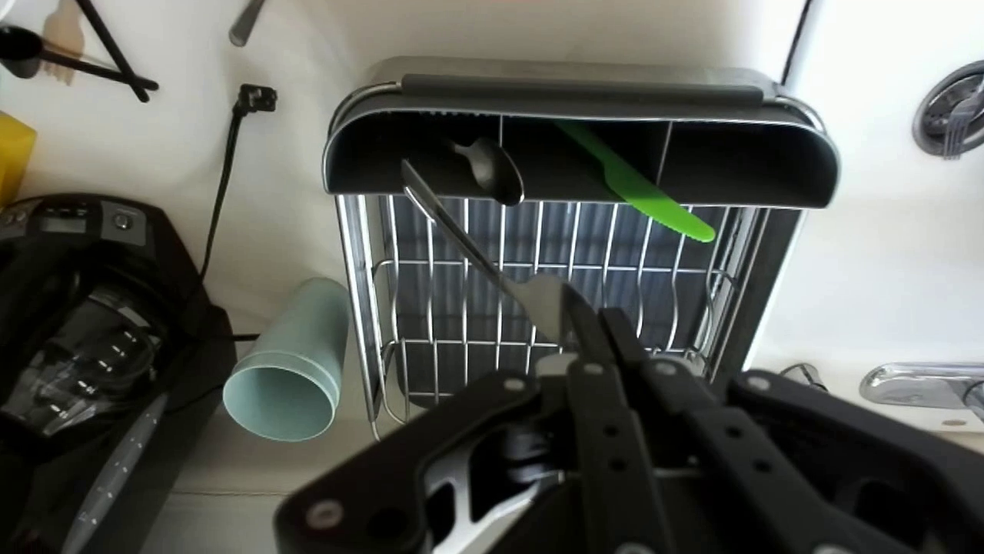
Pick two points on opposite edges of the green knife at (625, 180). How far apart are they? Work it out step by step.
Actual span ≈ 12.3 cm
Opposite edges: (555, 124), (703, 242)
Span in pixels = √((703 - 555)² + (242 - 124)²) = 189 px
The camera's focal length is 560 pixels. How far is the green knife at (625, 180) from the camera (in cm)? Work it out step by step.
Distance from the camera = focal length · actual span / span in pixels = 560 · 12.3 / 189 = 36.4 cm
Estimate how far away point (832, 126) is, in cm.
46.4
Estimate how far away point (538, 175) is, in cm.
35.3
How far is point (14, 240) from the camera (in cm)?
48.6
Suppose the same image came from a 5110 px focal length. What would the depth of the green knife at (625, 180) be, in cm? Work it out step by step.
Distance from the camera = focal length · actual span / span in pixels = 5110 · 12.3 / 189 = 332.6 cm
